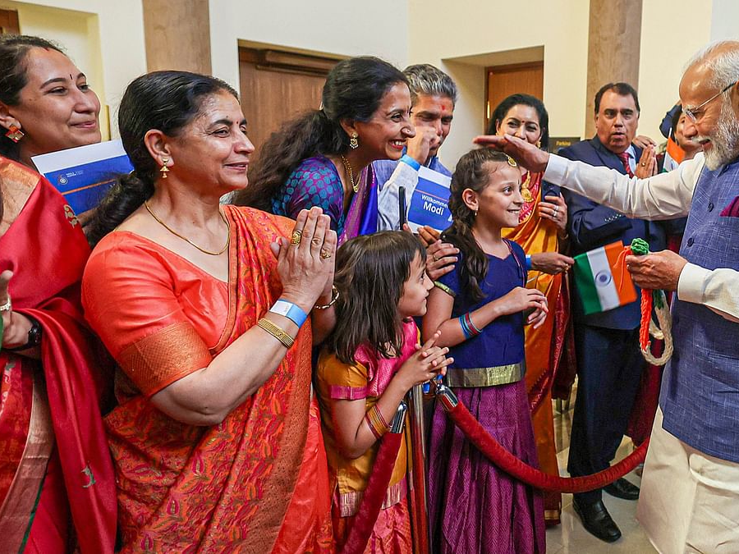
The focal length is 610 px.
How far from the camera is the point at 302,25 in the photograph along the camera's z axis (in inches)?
208

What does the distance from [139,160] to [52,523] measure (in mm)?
723

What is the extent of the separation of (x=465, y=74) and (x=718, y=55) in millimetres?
5308

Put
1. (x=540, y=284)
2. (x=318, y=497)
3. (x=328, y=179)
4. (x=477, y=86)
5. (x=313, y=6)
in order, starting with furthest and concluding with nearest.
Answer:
1. (x=477, y=86)
2. (x=313, y=6)
3. (x=540, y=284)
4. (x=328, y=179)
5. (x=318, y=497)

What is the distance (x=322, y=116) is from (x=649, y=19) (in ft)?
14.5

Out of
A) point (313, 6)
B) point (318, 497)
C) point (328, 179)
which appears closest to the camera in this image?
point (318, 497)

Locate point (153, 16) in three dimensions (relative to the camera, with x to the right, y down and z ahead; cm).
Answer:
(-136, -164, 390)

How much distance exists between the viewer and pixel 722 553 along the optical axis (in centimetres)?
156

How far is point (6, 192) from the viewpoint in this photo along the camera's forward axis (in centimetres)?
118

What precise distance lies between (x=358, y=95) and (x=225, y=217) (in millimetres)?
598

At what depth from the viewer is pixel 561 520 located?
2448 millimetres

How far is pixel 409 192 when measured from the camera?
2029 mm

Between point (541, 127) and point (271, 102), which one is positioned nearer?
point (541, 127)

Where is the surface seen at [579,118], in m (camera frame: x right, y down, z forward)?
(1.92, -1.45, 5.55)

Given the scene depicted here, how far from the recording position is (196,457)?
1.19 metres

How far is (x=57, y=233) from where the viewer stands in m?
1.21

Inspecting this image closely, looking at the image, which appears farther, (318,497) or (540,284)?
(540,284)

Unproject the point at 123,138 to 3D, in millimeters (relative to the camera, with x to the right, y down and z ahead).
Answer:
(-507, -286, 1276)

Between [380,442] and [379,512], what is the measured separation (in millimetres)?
189

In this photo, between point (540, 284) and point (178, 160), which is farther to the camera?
point (540, 284)

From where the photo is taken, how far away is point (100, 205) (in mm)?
1351

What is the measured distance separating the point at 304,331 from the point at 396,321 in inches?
12.8

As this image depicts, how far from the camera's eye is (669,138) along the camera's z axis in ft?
10.9
